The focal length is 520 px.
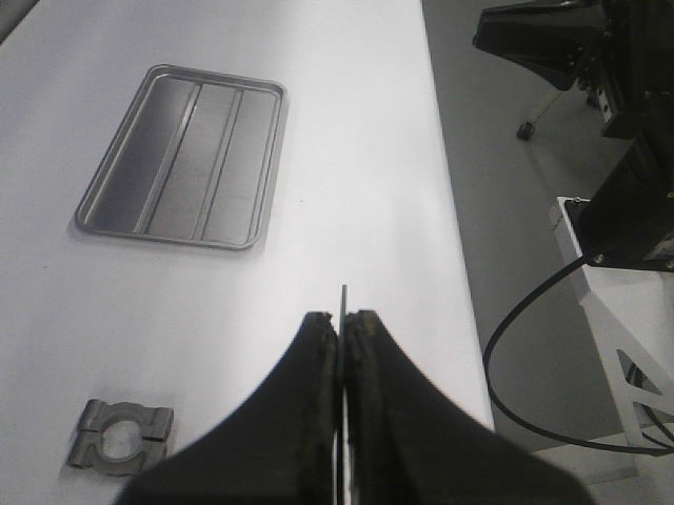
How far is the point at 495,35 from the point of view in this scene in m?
0.339

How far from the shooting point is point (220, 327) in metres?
0.380

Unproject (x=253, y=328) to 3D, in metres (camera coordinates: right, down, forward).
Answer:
(-0.063, 0.074, 0.384)

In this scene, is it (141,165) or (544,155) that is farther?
(544,155)

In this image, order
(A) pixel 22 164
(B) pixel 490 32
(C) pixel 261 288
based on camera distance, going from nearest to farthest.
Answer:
(B) pixel 490 32 < (C) pixel 261 288 < (A) pixel 22 164

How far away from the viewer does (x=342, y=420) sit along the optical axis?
0.114 m

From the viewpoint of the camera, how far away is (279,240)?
44.3cm

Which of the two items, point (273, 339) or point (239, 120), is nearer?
point (273, 339)

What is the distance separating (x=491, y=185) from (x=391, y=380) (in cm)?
192.9

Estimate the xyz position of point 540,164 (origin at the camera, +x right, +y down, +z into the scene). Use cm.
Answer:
(80.0, -25.5, 204.8)

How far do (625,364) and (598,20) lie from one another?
283 mm

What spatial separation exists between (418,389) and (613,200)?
42.8cm

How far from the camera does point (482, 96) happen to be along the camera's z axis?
231.5cm

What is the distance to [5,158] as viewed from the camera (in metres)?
0.455

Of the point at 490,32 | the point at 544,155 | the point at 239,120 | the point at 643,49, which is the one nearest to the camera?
the point at 643,49

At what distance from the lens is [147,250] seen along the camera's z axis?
0.414 m

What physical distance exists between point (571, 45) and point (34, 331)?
0.404m

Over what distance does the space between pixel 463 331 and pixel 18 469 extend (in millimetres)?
311

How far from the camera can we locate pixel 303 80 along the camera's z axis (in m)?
0.607

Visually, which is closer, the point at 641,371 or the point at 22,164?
the point at 641,371

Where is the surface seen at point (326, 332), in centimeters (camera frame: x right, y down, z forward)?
(-0.2, 2.3, 11.6)

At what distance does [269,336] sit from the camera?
38.2 centimetres

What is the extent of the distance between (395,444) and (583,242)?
46.5 cm
